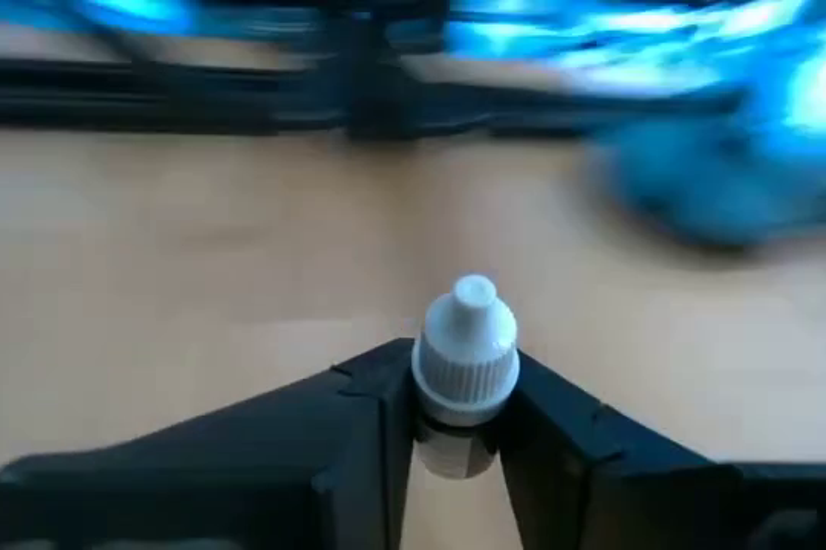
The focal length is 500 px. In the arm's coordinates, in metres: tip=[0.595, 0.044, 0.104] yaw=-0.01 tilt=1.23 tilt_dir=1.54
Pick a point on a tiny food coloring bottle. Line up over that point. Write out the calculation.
Tiny food coloring bottle: at (465, 350)
Going straight down, the gripper lands at: (422, 539)
Error right in the image ≈ -0.004 m
Error up in the image ≈ -0.020 m (as if seen from straight overhead; perspective puts the point's pixel above the landing spot)
Image right, in the arm's axes = (cos(yaw), sin(yaw)) = (cos(-0.01), sin(-0.01)) = (1.000, -0.010)
Image up, in the arm's axes = (-sin(yaw), cos(yaw)) = (0.010, 1.000)
Move = error right × image right + error up × image up = -0.004 × (1.000, -0.010) + (-0.020) × (0.010, 1.000) = (-0.004, -0.020) m
Goal = tip + move = (0.595, 0.044) + (-0.004, -0.020) = (0.591, 0.024) m
Distance to move = √((-0.004)² + (-0.020)²) = 0.02040 m
Lined up to begin with (within 0.02 m)? 0.02040 ≥ 0.02, so no
